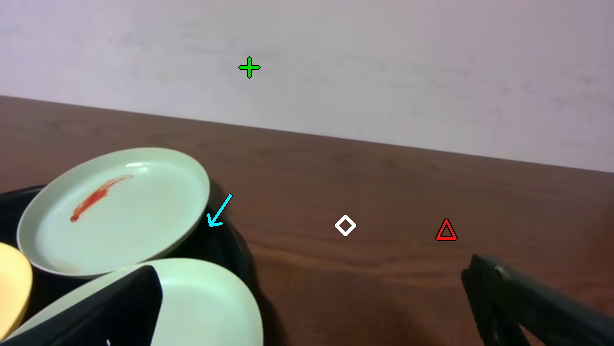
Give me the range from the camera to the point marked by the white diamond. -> 0.387 meters.
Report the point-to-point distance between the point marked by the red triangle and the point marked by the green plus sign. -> 0.425 meters.
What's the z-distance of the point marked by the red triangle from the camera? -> 0.398 meters.
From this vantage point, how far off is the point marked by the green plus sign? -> 0.571 meters.
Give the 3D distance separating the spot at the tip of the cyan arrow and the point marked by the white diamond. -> 0.161 meters.
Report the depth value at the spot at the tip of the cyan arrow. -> 0.337 meters.
